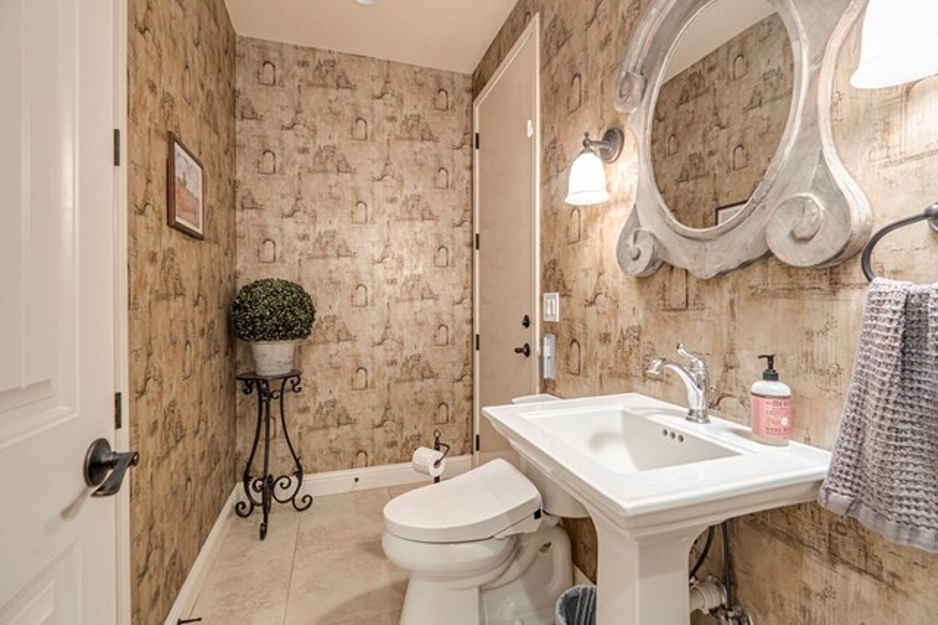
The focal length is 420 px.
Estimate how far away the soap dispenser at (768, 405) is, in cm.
87.5
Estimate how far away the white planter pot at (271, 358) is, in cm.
227.3
